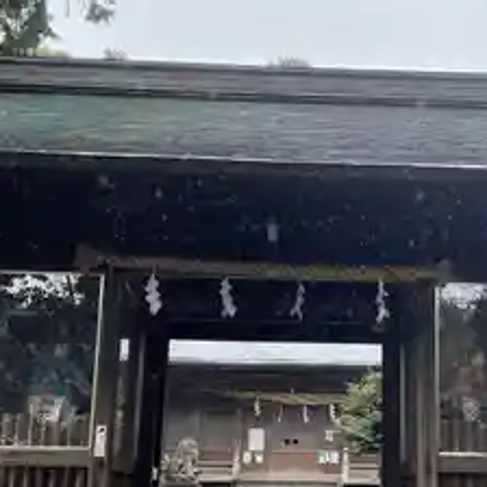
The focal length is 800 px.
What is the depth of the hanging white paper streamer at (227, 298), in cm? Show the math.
Opposite edges: (226, 277), (229, 318)
Actual size ≈ 35.4 cm
Size in the image = √((229 - 226)² + (318 - 277)²) = 41 px
Depth = focal length × actual size / size in the image = 800 × 35.4 / 41 = 690.7 cm
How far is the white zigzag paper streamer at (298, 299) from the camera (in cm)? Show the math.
Opposite edges: (303, 282), (295, 320)
Actual size ≈ 36.2 cm
Size in the image = √((303 - 295)² + (320 - 282)²) = 39 px
Depth = focal length × actual size / size in the image = 800 × 36.2 / 39 = 742.6 cm
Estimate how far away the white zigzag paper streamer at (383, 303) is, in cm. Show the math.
Opposite edges: (382, 279), (382, 327)
Actual size ≈ 39.9 cm
Size in the image = 327 - 279 = 48 px
Depth = focal length × actual size / size in the image = 800 × 39.9 / 48 = 665.0 cm
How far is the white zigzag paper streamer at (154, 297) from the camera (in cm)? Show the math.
Opposite edges: (149, 274), (157, 315)
Actual size ≈ 32.8 cm
Size in the image = √((157 - 149)² + (315 - 274)²) = 42 px
Depth = focal length × actual size / size in the image = 800 × 32.8 / 42 = 624.8 cm
